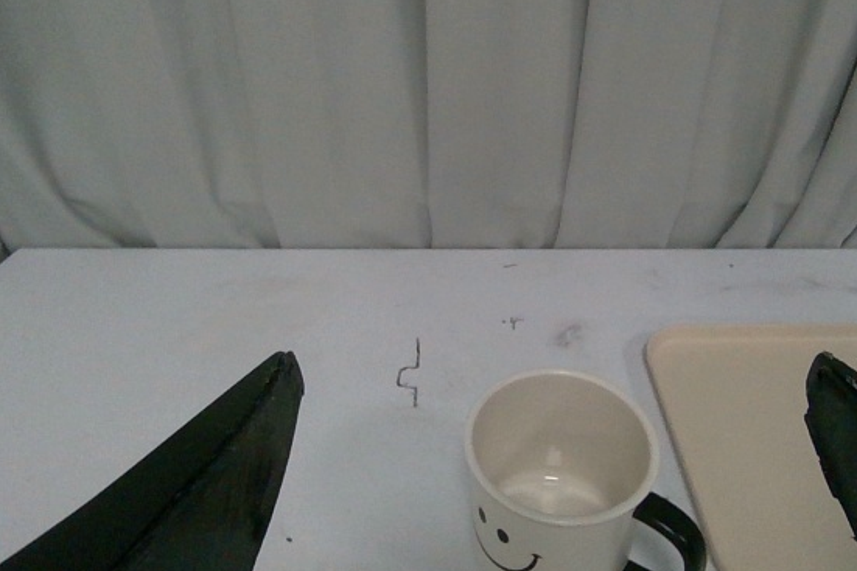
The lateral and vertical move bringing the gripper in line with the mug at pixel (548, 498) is 29 millimetres right and 255 millimetres down.
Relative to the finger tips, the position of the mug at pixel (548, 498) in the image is lower.
